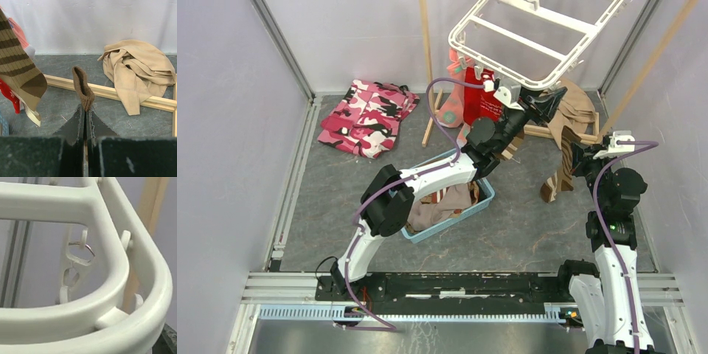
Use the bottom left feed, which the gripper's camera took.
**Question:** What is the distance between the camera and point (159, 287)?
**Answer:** 0.095 m.

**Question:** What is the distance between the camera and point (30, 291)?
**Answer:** 0.665 m.

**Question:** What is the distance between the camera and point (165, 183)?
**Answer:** 0.400 m.

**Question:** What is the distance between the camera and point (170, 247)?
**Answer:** 0.523 m.

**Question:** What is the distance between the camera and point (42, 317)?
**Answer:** 0.075 m.

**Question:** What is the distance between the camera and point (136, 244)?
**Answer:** 0.119 m.

